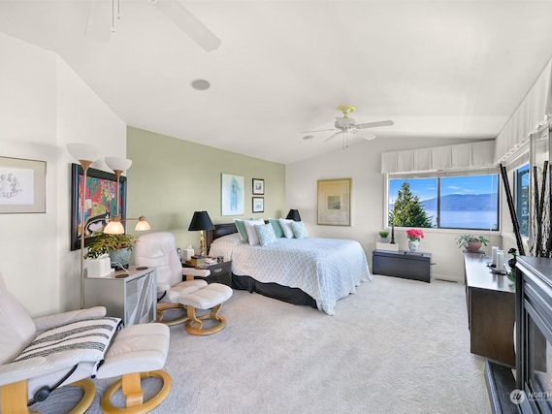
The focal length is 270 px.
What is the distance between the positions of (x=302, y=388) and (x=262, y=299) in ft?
6.33

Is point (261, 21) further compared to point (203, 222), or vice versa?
point (203, 222)

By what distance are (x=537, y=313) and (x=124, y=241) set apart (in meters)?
3.08

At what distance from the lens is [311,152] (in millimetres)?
6018

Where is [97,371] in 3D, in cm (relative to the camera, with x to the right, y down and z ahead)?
(-110, 101, 162)

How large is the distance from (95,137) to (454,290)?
533cm

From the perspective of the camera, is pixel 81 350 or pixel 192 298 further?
pixel 192 298

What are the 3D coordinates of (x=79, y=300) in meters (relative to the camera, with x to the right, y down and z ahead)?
(-1.87, 0.88, 2.49)

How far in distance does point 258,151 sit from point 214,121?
1.74 metres

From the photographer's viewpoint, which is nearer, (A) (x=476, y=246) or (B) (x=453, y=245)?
(A) (x=476, y=246)

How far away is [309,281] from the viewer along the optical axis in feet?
11.4

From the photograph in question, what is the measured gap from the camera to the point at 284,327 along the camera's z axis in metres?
2.98

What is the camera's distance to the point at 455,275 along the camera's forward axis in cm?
485

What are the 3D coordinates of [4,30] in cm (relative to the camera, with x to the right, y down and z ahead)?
(-194, -126, 187)

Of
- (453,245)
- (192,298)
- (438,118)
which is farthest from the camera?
(453,245)

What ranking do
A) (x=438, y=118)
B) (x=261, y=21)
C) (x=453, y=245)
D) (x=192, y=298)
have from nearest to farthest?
(x=261, y=21) < (x=192, y=298) < (x=438, y=118) < (x=453, y=245)

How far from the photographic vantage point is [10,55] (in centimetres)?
193

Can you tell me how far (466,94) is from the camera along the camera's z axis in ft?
8.93

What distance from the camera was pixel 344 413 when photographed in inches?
68.7

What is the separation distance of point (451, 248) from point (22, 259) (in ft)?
19.4

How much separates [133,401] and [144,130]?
3.11 meters

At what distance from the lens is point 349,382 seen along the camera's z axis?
6.71 ft

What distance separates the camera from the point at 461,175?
482 cm
